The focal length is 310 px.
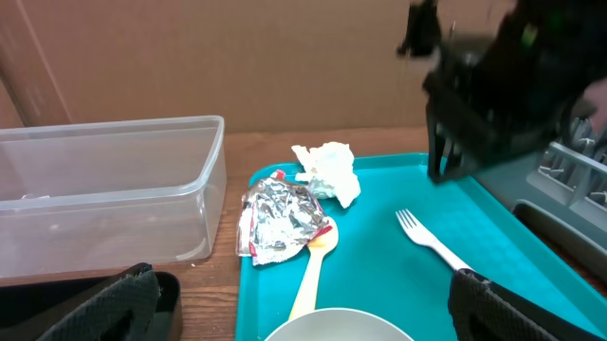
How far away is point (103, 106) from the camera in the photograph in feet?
1.957

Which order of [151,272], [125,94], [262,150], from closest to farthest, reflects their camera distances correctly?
[151,272]
[262,150]
[125,94]

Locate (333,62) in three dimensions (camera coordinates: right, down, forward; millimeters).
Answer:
(51, -197, 558)

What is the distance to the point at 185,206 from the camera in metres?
0.276

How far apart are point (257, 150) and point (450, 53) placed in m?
0.382

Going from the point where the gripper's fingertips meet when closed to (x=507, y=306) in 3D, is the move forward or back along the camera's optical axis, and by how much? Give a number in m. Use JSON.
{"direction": "back", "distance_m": 0.025}

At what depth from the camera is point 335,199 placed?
0.401 m

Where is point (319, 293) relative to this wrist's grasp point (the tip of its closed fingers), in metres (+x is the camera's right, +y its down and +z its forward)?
(0.014, 0.077, 0.185)

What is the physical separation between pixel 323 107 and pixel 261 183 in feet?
0.974

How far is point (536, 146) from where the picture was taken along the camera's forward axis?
0.193 meters

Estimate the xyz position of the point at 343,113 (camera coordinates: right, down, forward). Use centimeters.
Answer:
(7.6, -11.5, 60.7)

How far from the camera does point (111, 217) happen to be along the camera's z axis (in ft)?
0.890

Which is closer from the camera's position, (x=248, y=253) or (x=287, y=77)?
(x=248, y=253)

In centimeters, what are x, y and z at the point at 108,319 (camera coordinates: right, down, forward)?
(-4.7, 3.5, 7.2)

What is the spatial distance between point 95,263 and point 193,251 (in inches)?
3.79

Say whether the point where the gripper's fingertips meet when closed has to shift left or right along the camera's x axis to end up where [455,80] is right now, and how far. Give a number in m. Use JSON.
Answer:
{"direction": "right", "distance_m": 0.096}

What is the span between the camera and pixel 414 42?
244mm

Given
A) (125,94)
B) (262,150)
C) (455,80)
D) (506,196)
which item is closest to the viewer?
(455,80)

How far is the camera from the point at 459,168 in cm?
22.5

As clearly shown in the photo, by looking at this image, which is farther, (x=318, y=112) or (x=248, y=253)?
(x=318, y=112)

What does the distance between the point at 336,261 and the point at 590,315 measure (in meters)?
0.215

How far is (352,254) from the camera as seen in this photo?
0.321 m

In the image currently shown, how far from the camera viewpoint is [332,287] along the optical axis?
0.937ft

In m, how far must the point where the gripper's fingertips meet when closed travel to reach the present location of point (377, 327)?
0.138

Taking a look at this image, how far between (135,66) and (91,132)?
0.699 ft

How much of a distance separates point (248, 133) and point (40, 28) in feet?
1.288
